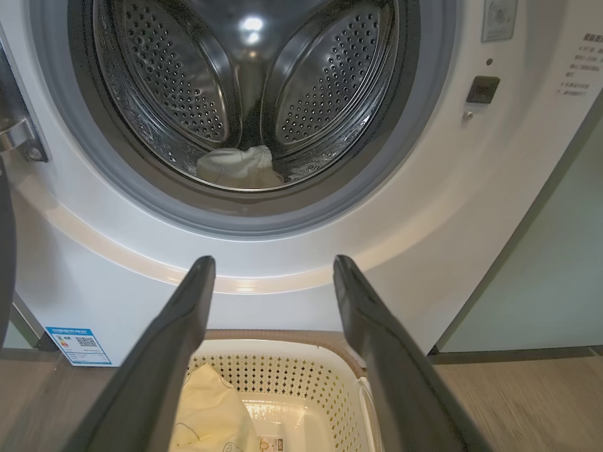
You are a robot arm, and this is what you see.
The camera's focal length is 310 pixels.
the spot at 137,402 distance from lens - 5.8 cm
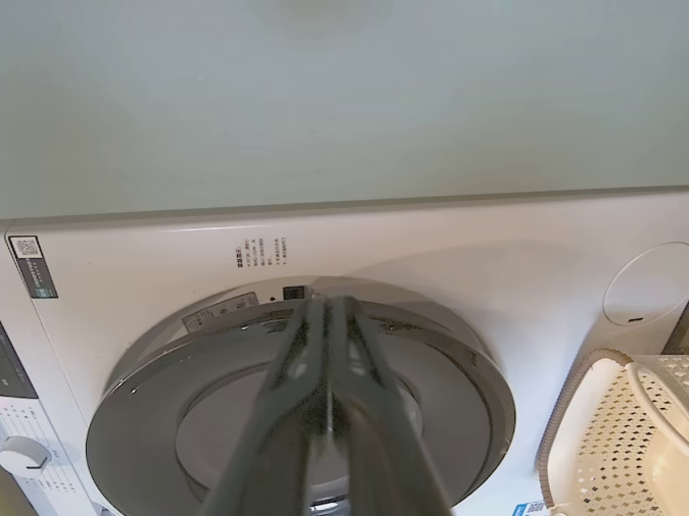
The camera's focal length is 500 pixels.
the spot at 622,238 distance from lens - 49.9 cm
